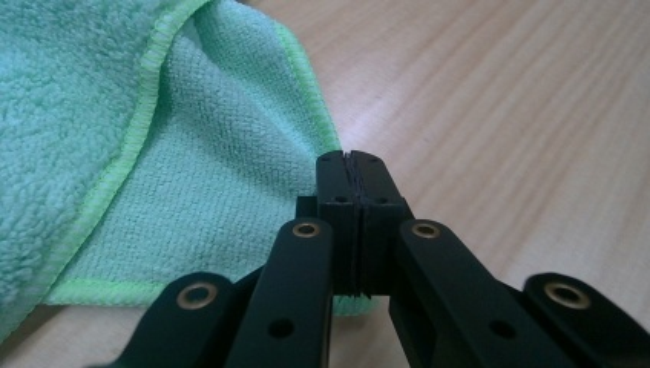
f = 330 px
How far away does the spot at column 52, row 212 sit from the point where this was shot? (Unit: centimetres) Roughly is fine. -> 9 centimetres.
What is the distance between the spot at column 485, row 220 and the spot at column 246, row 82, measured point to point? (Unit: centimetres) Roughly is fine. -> 10 centimetres.
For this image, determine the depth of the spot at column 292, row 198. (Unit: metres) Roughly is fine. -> 0.10 metres.
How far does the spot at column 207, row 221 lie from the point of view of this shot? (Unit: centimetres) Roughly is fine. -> 10 centimetres.
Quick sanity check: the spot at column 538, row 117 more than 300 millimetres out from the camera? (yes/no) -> No.
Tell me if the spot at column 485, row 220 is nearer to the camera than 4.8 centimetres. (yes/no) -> No.
